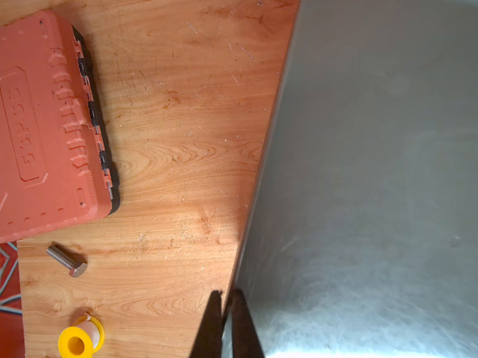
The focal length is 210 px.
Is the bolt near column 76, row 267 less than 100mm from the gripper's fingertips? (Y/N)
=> N.
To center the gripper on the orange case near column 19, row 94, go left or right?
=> Left.
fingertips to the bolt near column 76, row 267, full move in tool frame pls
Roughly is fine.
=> Left by 9in / down by 6in / forward by 7in.
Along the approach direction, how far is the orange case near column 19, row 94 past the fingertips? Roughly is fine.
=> Approx. 9in.
